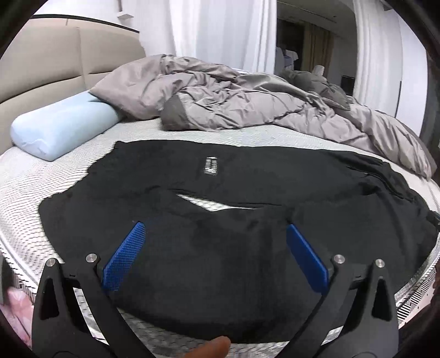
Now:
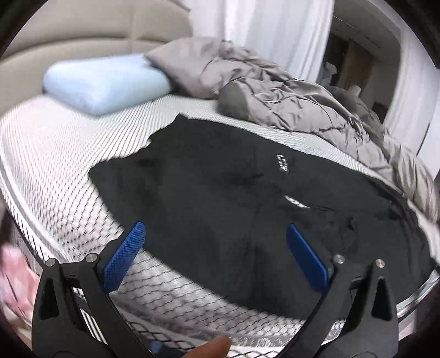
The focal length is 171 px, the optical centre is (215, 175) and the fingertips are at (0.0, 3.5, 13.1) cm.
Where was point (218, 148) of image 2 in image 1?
[151, 165]
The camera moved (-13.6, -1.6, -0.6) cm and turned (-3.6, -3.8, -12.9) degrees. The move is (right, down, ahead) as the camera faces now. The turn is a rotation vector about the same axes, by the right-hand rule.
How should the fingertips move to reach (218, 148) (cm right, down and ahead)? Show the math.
In image 1: (151, 165)
Lens distortion: too large to triangulate
Depth ≈ 36.1 cm
Right of the camera = (x - centre x) × depth / focal length = (218 - 215) × 36.1 / 171 = 0.6 cm
Down from the camera = (y - centre y) × depth / focal length = (148 - 175) × 36.1 / 171 = -5.7 cm
From the fingertips = (right, down, depth) - fingertips = (0.6, -5.7, 36.1) - (0.0, 3.5, 13.1) = (0.6, -9.2, 23.0) cm
Is that point where the fingertips would close? no
